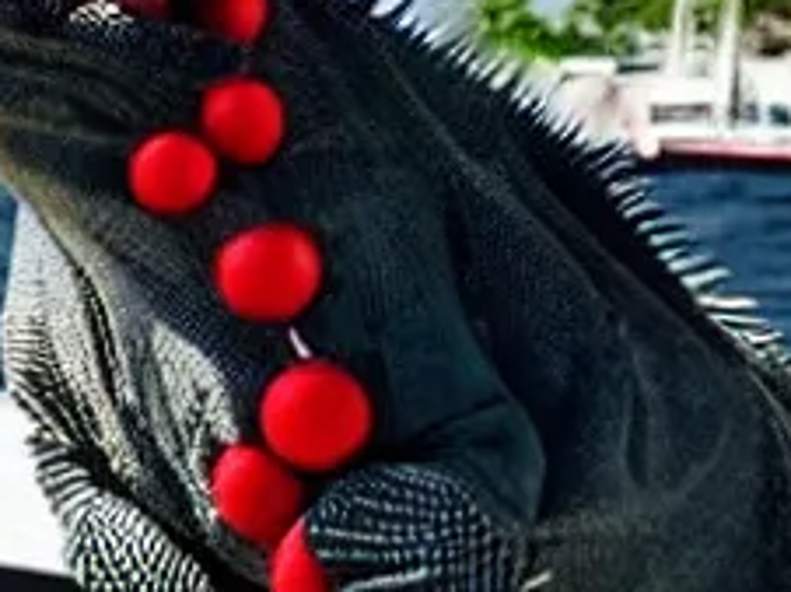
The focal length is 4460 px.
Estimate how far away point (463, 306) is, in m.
0.577
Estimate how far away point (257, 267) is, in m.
0.556
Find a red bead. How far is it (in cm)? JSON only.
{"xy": [316, 415], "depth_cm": 55.5}
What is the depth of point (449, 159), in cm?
59.2
